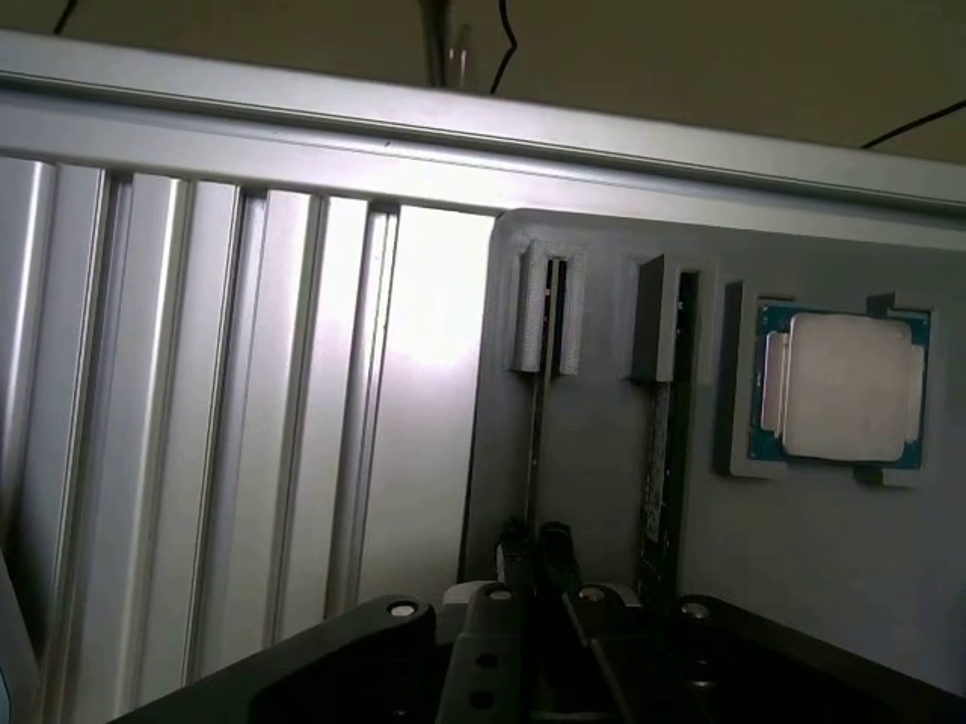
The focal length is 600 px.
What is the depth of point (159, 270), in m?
0.176
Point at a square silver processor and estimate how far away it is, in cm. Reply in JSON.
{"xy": [842, 376], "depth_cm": 16.9}
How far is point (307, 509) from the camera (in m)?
0.179
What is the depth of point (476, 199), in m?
0.184
